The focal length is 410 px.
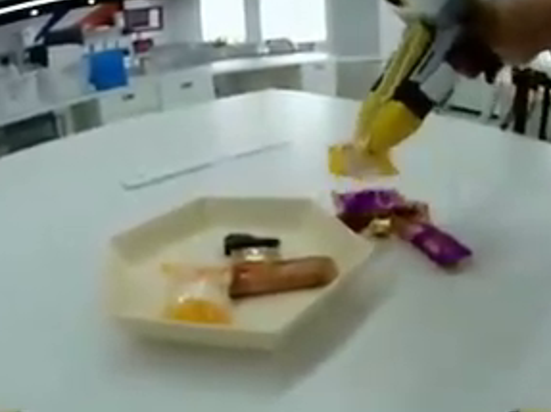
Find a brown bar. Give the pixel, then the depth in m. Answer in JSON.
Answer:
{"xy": [283, 276], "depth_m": 0.308}

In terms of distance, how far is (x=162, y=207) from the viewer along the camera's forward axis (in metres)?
0.50

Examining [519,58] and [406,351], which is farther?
[519,58]

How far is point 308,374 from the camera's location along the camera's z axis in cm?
23.6

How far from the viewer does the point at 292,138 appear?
0.76 m

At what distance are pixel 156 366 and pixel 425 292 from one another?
213mm

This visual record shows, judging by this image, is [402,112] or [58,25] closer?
[402,112]

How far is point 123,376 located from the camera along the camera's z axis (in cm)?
23.7

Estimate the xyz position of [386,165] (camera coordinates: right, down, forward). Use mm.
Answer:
(95, -36, 339)

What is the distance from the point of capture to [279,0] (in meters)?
5.74

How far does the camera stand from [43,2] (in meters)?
5.30

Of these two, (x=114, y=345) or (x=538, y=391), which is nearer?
(x=538, y=391)

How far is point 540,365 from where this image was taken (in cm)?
21.7

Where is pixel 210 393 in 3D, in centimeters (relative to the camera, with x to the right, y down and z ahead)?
(-3.9, 11.3, 22.4)

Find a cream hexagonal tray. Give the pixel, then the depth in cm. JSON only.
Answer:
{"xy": [181, 236], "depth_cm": 39.3}

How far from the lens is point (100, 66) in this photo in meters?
2.33

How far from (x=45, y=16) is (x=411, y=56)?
738.0cm

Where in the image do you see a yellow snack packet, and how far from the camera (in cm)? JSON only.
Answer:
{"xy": [365, 158], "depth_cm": 33.9}

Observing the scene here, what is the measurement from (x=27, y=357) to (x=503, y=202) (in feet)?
1.77

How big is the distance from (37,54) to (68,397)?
6.54 m
